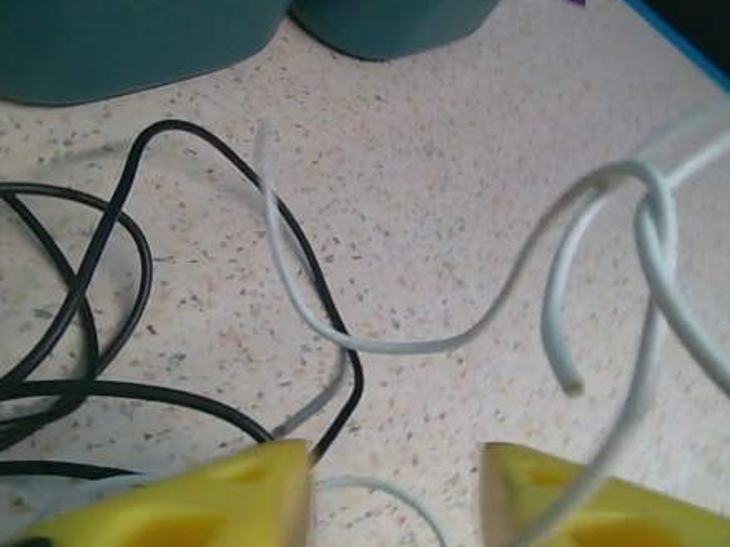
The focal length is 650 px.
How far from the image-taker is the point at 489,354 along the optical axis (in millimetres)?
248

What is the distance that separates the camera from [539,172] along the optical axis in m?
0.34

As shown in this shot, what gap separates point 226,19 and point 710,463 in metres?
0.26

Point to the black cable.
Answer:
(188, 130)

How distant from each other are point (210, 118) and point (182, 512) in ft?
0.68

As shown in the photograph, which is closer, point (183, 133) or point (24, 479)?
point (24, 479)

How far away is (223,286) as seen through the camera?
0.701 ft

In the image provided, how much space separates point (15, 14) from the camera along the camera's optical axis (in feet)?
0.59

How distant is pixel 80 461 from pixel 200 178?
0.11 metres

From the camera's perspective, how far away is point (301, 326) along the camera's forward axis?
0.22m

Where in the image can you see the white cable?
(386,343)

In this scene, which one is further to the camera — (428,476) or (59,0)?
(428,476)

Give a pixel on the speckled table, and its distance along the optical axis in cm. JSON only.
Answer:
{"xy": [453, 160], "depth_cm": 31.2}

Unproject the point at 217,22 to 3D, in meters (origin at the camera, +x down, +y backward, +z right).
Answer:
(-0.089, -0.226, -0.052)

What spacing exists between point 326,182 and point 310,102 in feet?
0.16

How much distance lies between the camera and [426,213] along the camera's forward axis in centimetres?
28.0

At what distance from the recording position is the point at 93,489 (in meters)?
0.16

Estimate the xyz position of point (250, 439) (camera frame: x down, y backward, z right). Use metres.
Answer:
(0.047, -0.189, -0.033)

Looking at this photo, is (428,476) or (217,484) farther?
(428,476)

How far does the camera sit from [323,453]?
194mm
